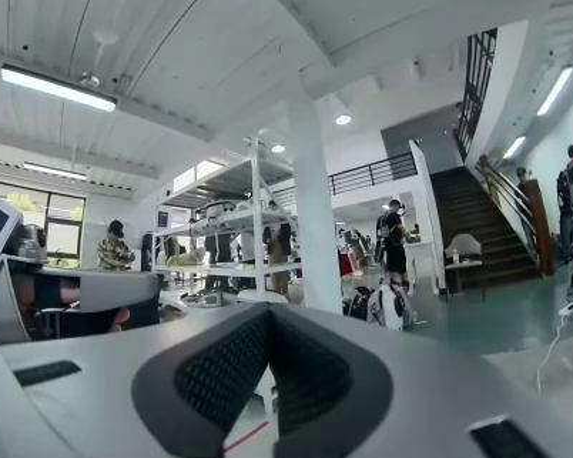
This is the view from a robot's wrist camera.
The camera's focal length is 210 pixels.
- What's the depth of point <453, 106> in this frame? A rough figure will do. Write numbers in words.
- Four hundred fifty-six centimetres
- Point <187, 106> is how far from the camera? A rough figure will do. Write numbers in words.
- One hundred ninety-five centimetres
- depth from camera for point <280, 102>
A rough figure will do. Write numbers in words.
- One hundred eighty centimetres
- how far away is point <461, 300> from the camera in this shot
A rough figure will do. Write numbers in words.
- One hundred ninety-nine centimetres
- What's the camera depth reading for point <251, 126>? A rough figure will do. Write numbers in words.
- Two hundred nineteen centimetres
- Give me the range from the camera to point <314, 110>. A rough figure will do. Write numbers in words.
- One hundred seventy-four centimetres
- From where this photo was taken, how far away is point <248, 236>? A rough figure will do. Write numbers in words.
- Two hundred fifty-nine centimetres
